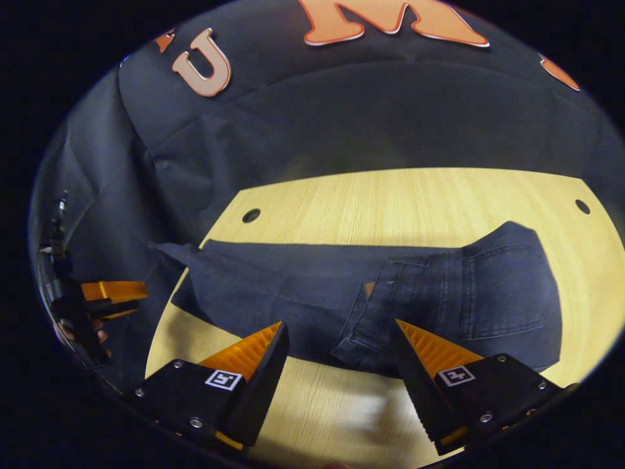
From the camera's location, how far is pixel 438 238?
0.988 ft

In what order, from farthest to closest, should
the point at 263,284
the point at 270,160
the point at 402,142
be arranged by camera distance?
1. the point at 270,160
2. the point at 402,142
3. the point at 263,284

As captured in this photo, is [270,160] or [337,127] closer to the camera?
[337,127]

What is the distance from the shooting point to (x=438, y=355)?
3.20 inches

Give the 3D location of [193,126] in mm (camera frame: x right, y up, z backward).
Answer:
(-397, 397, -508)

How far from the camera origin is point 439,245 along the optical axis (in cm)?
29.1

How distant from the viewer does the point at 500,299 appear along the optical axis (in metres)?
0.136

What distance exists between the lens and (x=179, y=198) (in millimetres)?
757

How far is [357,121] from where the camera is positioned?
0.403 metres

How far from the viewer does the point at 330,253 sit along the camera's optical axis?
13.82 inches

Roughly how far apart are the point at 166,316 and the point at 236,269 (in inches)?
9.94

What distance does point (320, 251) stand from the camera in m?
0.364

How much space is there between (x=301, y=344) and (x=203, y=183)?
73.3 cm

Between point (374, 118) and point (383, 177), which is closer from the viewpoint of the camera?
point (374, 118)

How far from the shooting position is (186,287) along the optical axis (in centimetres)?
37.2

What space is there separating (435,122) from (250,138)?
489mm

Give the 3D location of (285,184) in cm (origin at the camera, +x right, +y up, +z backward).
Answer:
(-8.5, 17.3, -62.3)

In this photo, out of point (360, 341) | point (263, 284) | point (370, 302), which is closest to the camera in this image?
point (360, 341)

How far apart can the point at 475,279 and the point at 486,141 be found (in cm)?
39.1

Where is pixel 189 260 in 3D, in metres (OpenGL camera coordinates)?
(-0.251, -0.058, -0.366)

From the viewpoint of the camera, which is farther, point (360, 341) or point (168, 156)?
point (168, 156)

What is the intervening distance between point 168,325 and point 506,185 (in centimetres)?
85.0

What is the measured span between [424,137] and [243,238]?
0.506 m
